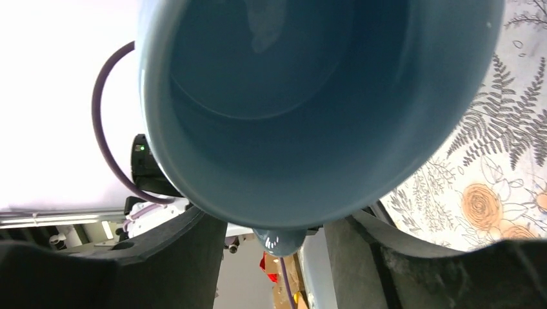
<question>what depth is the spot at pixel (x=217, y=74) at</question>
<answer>I'd say 11.3 centimetres.</answer>
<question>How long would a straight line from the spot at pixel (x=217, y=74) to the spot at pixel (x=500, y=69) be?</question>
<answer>Roughly 22.4 centimetres.</answer>
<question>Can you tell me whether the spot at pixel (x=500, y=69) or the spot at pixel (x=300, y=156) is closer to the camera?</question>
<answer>The spot at pixel (x=300, y=156) is nearer.</answer>
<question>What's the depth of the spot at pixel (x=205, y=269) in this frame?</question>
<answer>Estimated at 10.0 centimetres.</answer>
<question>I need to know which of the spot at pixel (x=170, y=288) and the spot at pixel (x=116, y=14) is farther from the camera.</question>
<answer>The spot at pixel (x=116, y=14).</answer>
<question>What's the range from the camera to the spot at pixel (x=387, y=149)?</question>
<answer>The camera is 9.4 centimetres from the spot at pixel (x=387, y=149).</answer>
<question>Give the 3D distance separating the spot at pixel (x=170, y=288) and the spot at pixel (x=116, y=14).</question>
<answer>The distance is about 66.3 centimetres.</answer>
